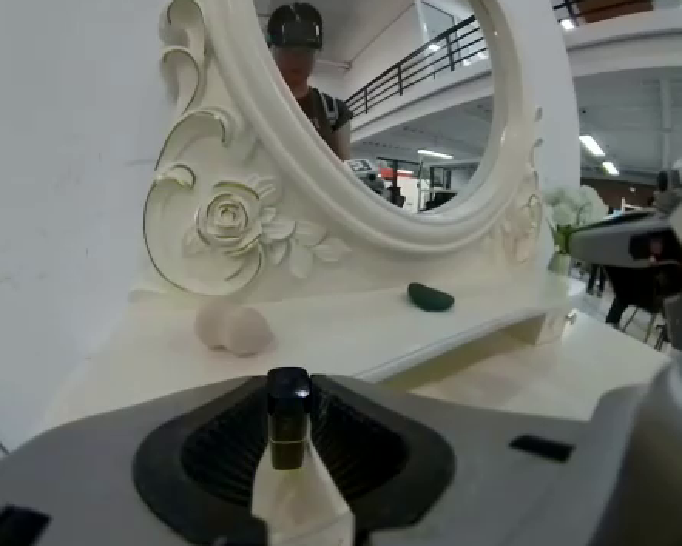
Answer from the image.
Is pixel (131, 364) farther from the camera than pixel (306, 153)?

no

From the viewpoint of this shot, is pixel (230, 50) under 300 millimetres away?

yes

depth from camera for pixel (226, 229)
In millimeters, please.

approximately 183 millimetres

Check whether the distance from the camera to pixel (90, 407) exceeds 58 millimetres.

yes

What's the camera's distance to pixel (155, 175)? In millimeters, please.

approximately 155 millimetres

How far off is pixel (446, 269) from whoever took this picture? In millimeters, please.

approximately 349 millimetres

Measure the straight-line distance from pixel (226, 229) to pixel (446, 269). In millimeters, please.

approximately 308 millimetres

